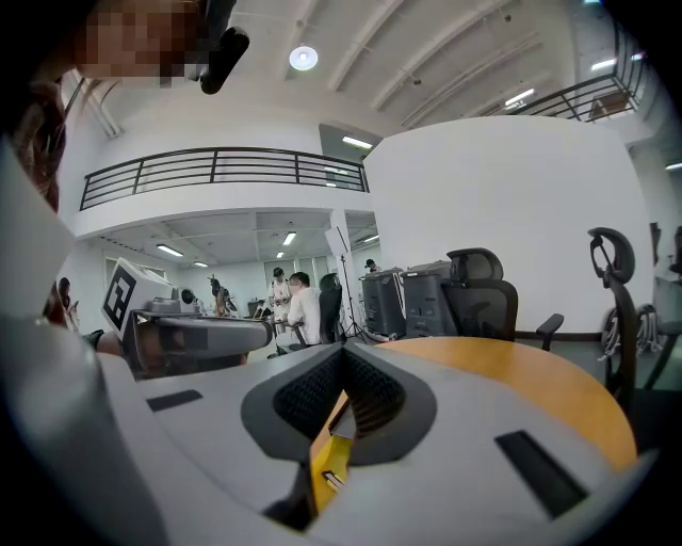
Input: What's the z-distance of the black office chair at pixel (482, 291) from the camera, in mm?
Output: 576 mm
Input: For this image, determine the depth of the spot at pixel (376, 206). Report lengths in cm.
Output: 325.5 cm
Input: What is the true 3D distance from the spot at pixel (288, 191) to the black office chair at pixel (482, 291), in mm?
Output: 3041 mm
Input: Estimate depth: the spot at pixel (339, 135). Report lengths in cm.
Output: 424.9 cm
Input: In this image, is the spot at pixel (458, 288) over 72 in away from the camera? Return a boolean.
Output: false
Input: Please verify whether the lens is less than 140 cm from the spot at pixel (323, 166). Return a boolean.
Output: false
